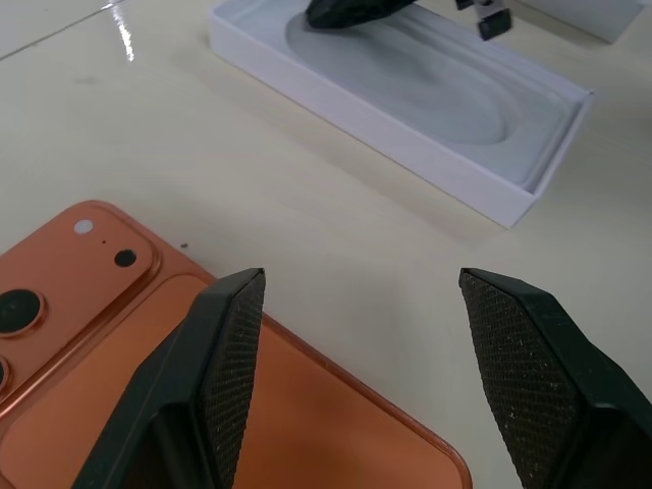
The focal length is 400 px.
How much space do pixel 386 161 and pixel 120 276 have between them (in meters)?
0.124

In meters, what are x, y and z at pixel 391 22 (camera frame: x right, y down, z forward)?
(0.038, -0.129, 0.229)

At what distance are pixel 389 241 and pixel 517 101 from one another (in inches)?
4.75

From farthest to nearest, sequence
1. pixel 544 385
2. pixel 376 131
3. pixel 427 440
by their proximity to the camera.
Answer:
pixel 376 131, pixel 427 440, pixel 544 385

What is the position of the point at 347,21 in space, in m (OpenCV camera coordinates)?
(0.012, -0.124, 0.220)

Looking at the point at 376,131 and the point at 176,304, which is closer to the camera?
the point at 176,304

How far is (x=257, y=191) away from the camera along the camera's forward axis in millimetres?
170

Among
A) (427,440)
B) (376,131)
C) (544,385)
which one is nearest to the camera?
(544,385)

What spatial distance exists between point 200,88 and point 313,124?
0.194 feet

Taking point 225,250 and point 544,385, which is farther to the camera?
point 225,250

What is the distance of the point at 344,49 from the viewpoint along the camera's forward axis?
0.219 m

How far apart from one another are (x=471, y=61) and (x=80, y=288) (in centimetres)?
22.1

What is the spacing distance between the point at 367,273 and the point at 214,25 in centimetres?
14.6

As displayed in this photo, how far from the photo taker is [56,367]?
0.384ft

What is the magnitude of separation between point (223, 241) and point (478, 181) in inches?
4.30

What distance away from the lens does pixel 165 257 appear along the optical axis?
138 mm

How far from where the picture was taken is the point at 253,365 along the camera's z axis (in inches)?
3.47

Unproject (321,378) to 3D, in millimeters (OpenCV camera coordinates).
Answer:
(-1, 39, 118)

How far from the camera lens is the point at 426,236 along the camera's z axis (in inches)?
6.69

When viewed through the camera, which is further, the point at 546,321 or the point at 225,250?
the point at 225,250

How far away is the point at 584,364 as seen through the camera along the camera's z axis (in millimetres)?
62

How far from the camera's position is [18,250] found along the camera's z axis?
12.8 cm

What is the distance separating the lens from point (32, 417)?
110 millimetres
